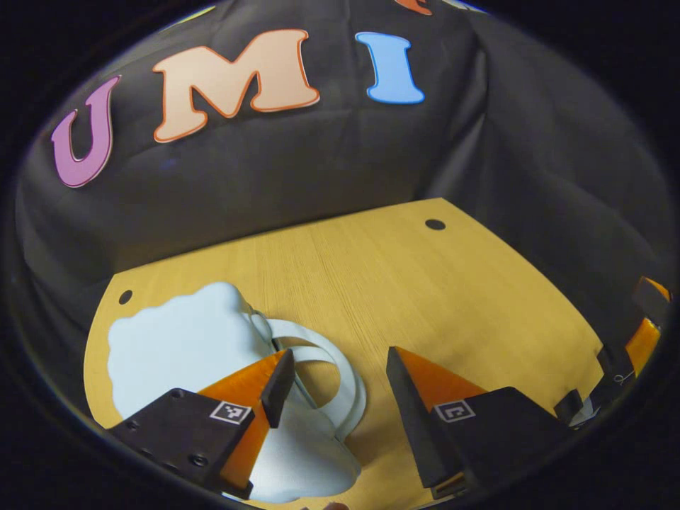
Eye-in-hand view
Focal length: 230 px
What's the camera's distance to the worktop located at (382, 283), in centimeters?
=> 39.5 cm.
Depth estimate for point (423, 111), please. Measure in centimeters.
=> 43.9 cm.
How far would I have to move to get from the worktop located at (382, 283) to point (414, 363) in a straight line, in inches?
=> 11.2 in.
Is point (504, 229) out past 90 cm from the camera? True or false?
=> False.
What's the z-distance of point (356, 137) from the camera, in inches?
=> 17.5 in.
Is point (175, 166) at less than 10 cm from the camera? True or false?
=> False.
